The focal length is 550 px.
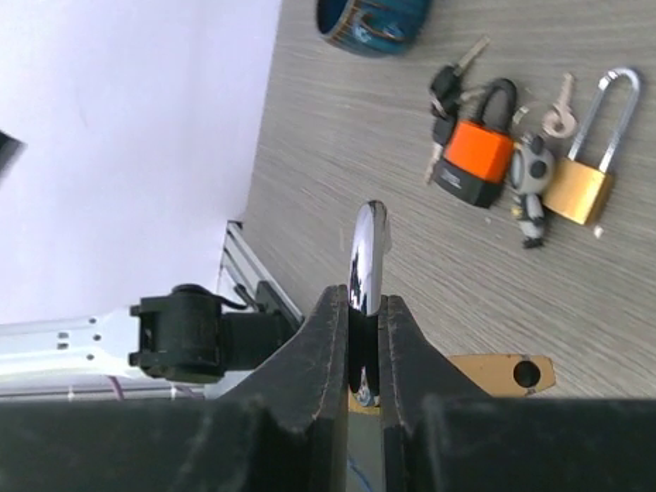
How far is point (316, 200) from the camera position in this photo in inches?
22.40

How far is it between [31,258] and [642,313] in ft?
2.545

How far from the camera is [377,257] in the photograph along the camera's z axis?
130 mm

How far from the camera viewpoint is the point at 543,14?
0.964ft

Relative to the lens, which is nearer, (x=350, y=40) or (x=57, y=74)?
(x=350, y=40)

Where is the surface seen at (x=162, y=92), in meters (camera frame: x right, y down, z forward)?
(-0.224, -0.210, 0.771)

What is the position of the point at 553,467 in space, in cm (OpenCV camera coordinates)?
(1.3, 1.3, 3.0)

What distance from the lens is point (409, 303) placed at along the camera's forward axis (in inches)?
15.62

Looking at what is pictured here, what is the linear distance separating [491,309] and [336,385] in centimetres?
25.1

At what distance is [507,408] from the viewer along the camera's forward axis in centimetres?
3.3

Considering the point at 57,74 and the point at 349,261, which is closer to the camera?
the point at 349,261

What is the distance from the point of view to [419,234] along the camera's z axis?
392mm

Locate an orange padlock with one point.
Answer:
(474, 162)

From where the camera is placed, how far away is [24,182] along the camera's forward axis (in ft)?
2.462

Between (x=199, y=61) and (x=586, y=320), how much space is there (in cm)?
66.7

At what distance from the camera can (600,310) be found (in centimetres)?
24.8

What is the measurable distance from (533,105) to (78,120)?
0.636 m

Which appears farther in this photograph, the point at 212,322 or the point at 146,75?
the point at 146,75
